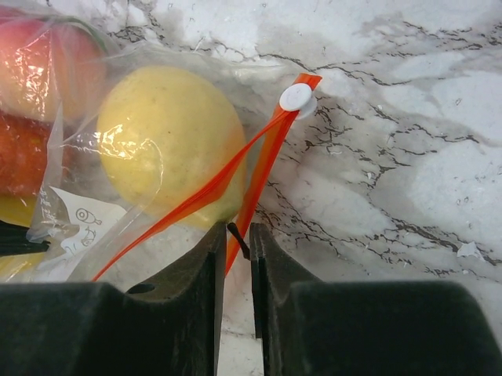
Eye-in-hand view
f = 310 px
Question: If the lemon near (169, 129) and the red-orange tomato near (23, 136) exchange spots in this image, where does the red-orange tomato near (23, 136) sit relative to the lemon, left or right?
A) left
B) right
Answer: B)

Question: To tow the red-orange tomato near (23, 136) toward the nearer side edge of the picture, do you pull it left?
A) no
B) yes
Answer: B)

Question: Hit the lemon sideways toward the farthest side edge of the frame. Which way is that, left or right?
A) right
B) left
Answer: A)

